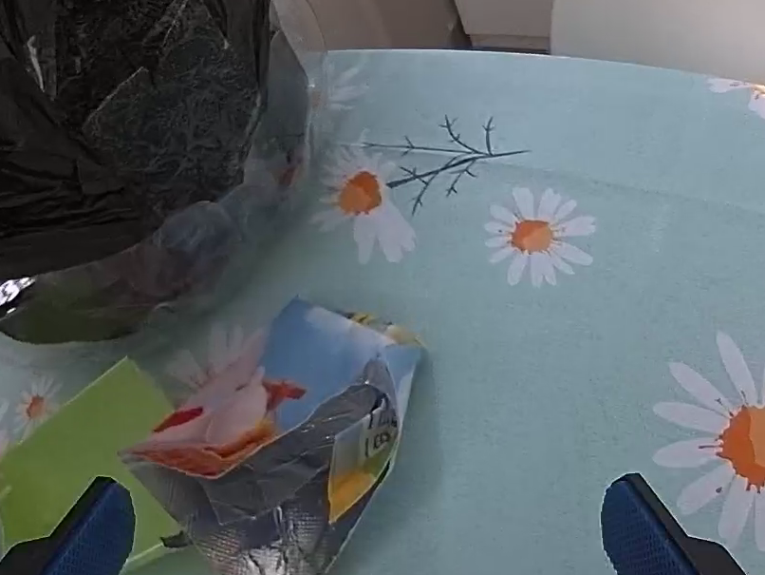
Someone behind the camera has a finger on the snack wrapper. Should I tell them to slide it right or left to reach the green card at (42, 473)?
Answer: Left.
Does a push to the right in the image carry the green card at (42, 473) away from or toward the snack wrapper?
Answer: Toward.
